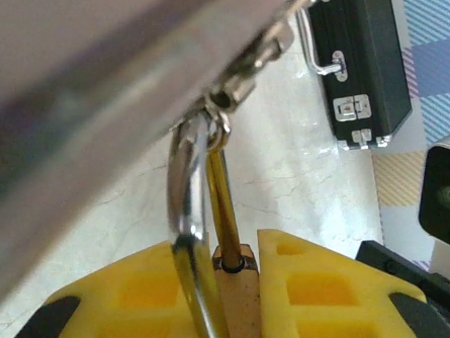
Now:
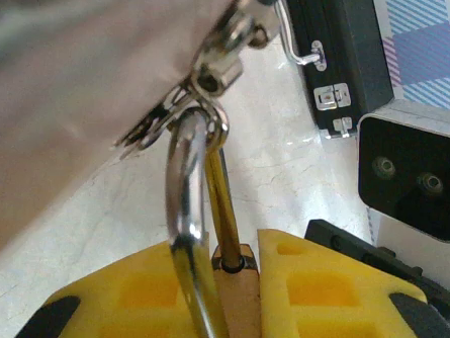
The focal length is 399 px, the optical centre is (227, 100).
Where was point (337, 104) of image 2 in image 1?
[356, 116]
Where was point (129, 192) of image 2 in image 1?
[156, 203]
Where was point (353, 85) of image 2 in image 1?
[374, 97]
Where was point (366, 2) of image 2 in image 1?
[387, 13]
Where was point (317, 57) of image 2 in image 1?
[338, 67]
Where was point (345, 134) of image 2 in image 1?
[363, 145]
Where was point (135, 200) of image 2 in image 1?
[161, 211]
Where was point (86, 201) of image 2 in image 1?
[115, 211]
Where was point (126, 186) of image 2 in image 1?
[153, 196]
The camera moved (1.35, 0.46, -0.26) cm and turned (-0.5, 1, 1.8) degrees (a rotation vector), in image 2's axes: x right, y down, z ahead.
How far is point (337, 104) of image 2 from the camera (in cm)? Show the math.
In image 1: (356, 116)
Lens distortion: small
With the camera's turn undone = (356, 116) rotated by (0.5, -1, -1.8) degrees = (349, 109)
Parallax in x = 349 - 337 = 12 px
Pixels from centre = 349 - 227 = 122 px
Depth = (focal length · move right - pixels from centre · move ahead) / parallax = (399 · 1.35 - 122 · (-0.26)) / 12 = (538.65 - (-31.72)) / 12 = 570.37 / 12 = 47.5 cm
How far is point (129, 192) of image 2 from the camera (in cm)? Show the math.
In image 1: (156, 203)
Lens distortion: small
With the camera's turn undone = (156, 203) rotated by (0.5, -1, -1.8) degrees = (152, 202)
Parallax in x = 152 - 129 = 23 px
Pixels from centre = 152 - 227 = -75 px
Depth = (focal length · move right - pixels from centre · move ahead) / parallax = (399 · 1.35 - (-75) · (-0.26)) / 23 = (538.65 - 19.5) / 23 = 519.15 / 23 = 22.6 cm
